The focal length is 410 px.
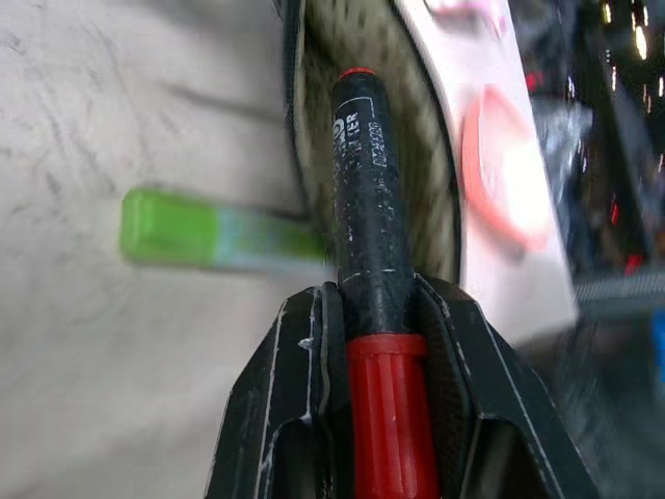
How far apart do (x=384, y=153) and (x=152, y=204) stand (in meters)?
0.10

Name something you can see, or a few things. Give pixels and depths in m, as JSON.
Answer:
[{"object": "red marker", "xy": [366, 198], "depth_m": 0.101}]

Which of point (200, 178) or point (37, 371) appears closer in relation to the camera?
point (37, 371)

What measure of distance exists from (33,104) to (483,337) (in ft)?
0.54

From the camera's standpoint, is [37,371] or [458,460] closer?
[458,460]

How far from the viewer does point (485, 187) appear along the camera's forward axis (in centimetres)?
38.8

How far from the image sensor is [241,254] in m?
0.18

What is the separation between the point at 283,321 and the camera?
0.08 m

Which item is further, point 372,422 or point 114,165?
point 114,165

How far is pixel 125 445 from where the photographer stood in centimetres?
13.7

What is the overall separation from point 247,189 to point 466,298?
5.57 inches

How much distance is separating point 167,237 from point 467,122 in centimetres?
31.0

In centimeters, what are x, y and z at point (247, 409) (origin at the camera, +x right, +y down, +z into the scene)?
(-1.2, 2.3, 6.1)

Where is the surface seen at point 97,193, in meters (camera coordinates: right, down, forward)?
(-0.085, -0.021, 0.152)

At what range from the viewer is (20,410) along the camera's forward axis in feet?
0.40

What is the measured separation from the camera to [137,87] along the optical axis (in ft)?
0.57

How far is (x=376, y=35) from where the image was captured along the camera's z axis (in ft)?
0.47

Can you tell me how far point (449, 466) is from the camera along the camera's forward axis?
0.214ft
